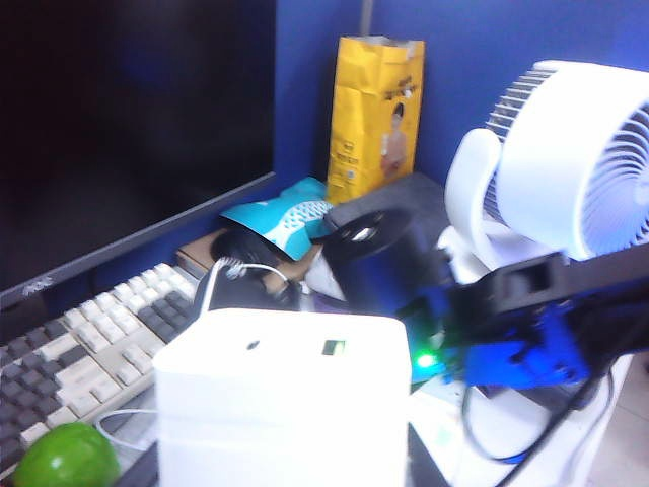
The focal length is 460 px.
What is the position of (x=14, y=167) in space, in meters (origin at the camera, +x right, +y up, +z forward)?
(-0.240, 0.058, 0.348)

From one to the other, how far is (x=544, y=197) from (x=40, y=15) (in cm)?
44.2

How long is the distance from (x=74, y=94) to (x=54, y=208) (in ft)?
0.315

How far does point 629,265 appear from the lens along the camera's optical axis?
261mm

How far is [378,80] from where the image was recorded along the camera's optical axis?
0.700 metres

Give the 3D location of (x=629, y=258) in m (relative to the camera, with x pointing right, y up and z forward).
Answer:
(0.171, -0.008, 0.267)

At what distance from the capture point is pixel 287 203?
0.767 m

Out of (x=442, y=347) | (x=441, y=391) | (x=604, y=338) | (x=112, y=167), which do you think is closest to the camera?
(x=604, y=338)

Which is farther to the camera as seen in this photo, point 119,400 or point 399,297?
point 119,400

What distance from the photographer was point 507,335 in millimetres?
270

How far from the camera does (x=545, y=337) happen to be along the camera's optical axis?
0.849 feet

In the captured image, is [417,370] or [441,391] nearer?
[417,370]

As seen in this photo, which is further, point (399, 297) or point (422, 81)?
point (422, 81)

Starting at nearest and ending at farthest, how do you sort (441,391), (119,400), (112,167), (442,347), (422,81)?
(442,347) < (112,167) < (119,400) < (441,391) < (422,81)

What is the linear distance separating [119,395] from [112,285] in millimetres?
187

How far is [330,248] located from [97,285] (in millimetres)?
431

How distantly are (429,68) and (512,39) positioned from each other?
143 millimetres

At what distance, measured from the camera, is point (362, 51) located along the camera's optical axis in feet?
2.296

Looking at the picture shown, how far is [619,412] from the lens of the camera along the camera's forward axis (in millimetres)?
1548

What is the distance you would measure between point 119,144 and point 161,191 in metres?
0.072

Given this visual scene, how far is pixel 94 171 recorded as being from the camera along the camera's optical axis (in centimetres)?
40.4

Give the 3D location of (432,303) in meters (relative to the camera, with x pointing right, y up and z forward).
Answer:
(0.060, -0.036, 0.276)

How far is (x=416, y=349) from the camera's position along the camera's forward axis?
28.7 centimetres
